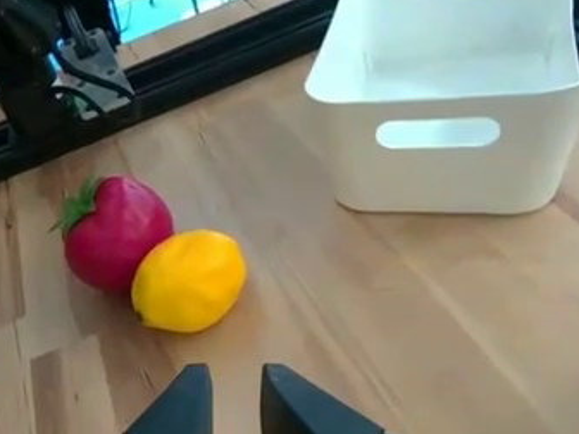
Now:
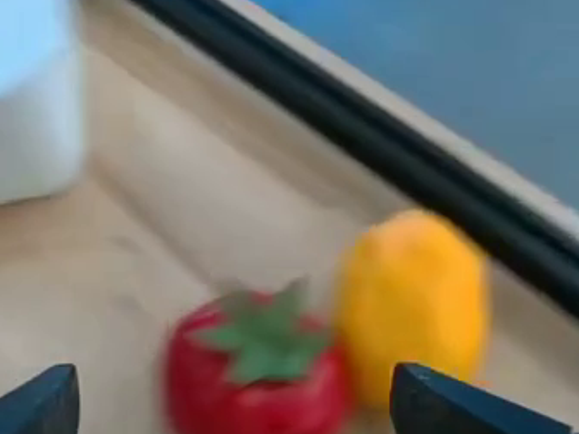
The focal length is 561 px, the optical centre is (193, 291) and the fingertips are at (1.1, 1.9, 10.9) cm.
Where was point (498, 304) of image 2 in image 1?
out of view
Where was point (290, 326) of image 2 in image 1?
out of view
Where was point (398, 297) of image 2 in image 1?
out of view
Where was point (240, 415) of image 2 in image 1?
out of view
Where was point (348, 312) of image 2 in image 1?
out of view
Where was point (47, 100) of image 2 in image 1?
[570, 118]
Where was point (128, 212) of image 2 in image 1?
out of view
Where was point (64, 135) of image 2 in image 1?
[562, 158]
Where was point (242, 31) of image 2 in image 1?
out of view
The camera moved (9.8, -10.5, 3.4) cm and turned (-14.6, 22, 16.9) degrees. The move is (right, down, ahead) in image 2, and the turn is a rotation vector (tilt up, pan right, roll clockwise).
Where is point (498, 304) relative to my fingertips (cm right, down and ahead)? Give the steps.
Match in image 1: out of view, so can't triangulate
Depth ≈ 23.6 cm
Right of the camera = (x − centre x) × depth / focal length = (498 − 193) × 23.6 / 561 = 12.8 cm
Down from the camera = (y − centre y) × depth / focal length = (304 − 291) × 23.6 / 561 = 0.5 cm
Offset = (right, down, depth) − fingertips = (12.8, 0.5, 23.6) − (1.1, 1.9, 10.9) = (11.7, -1.4, 12.7) cm
Between the fingers? no
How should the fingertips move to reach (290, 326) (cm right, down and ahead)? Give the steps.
Match in image 1: out of view, so can't triangulate
Depth ≈ 18.0 cm
Right of the camera = (x − centre x) × depth / focal length = (290 − 193) × 18.0 / 561 = 3.1 cm
Down from the camera = (y − centre y) × depth / focal length = (326 − 291) × 18.0 / 561 = 1.1 cm
Offset = (right, down, depth) − fingertips = (3.1, 1.1, 18.0) − (1.1, 1.9, 10.9) = (2.0, -0.8, 7.1) cm
Between the fingers? no
